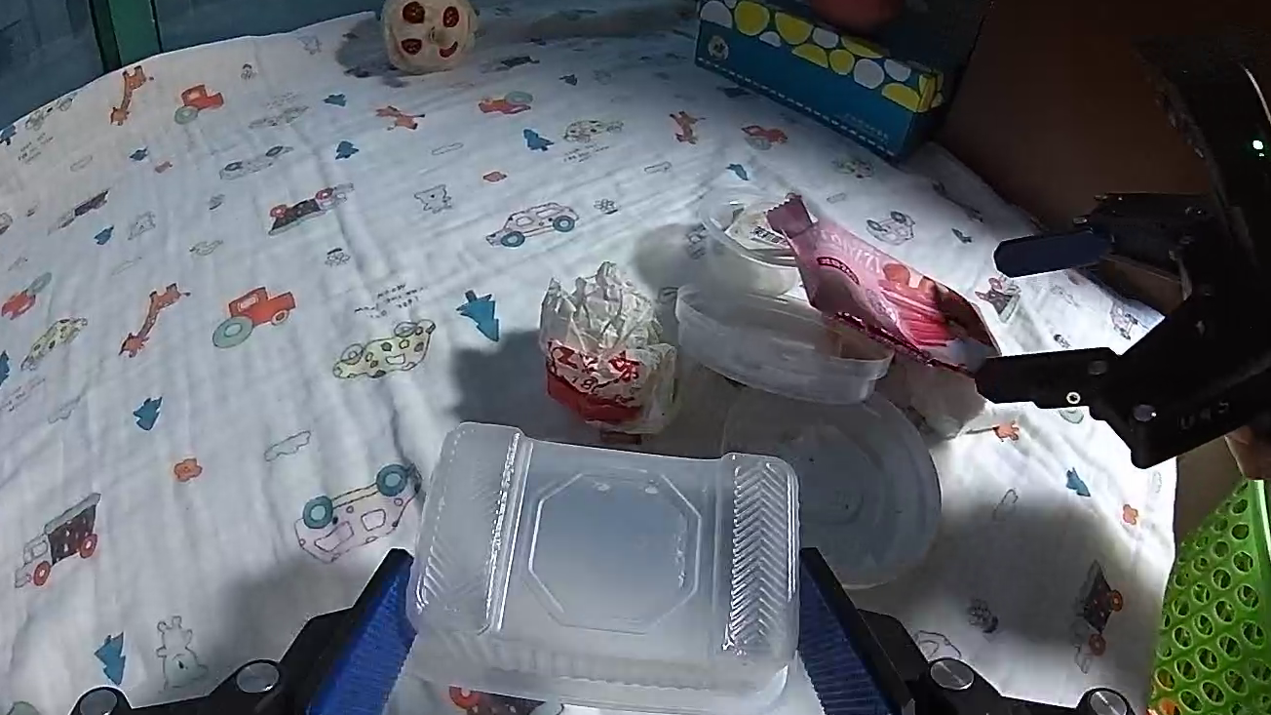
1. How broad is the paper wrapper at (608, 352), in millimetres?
47mm.
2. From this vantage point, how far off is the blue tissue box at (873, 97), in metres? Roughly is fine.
0.40m.
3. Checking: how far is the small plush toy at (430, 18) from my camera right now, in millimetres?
386mm.
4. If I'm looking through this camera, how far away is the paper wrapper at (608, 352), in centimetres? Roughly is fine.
20cm.
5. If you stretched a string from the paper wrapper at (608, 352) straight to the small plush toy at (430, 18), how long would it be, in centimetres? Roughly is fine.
36cm.
